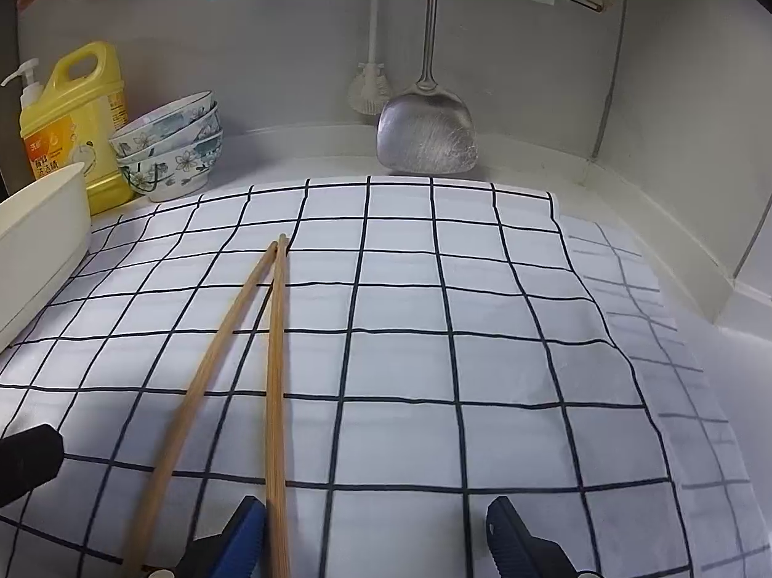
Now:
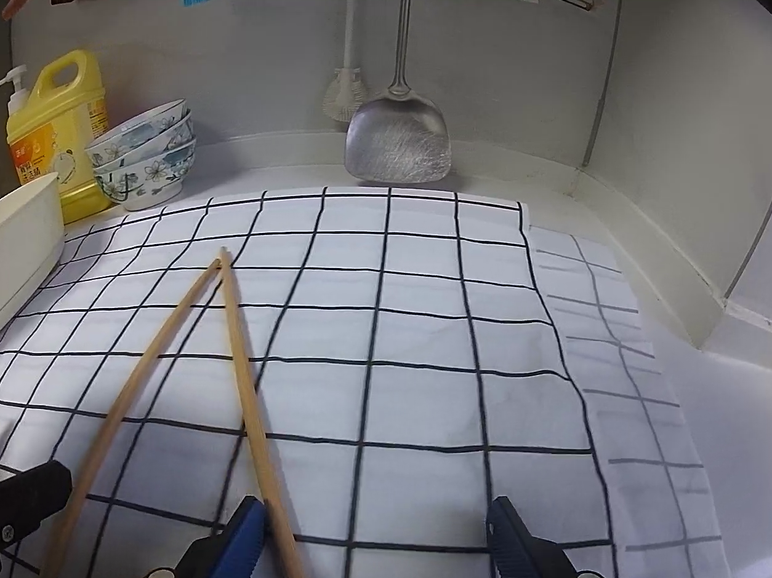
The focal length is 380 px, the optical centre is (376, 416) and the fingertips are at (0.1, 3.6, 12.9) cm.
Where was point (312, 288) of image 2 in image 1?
[374, 268]
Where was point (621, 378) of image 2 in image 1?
[654, 347]
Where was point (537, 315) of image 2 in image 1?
[580, 293]
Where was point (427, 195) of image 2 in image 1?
[466, 185]
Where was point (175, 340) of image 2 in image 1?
[248, 317]
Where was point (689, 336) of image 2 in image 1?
[702, 312]
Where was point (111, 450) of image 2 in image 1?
[193, 427]
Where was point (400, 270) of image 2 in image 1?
[453, 253]
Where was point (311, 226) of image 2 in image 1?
[360, 212]
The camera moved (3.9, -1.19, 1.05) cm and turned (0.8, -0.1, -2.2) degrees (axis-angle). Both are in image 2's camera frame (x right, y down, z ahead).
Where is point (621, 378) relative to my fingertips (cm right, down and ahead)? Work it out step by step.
Same point in image 1: (654, 347)
Lens distortion: too large to triangulate
Depth ~ 16.9 cm
Right of the camera ~ 12.9 cm
Down from the camera ~ -2.0 cm
From the fingertips = (right, down, depth) - fingertips = (12.9, -2.0, 16.9) - (0.1, 3.6, 12.9) = (12.8, -5.6, 4.0) cm
Is that point where the fingertips would close? no
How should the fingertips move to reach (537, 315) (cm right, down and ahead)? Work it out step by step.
Same point in image 1: (580, 293)
Lens distortion: too large to triangulate
Depth ~ 18.9 cm
Right of the camera ~ 8.8 cm
Down from the camera ~ -5.5 cm
From the fingertips = (right, down, depth) - fingertips = (8.8, -5.5, 18.9) - (0.1, 3.6, 12.9) = (8.7, -9.1, 6.0) cm
Is that point where the fingertips would close? no
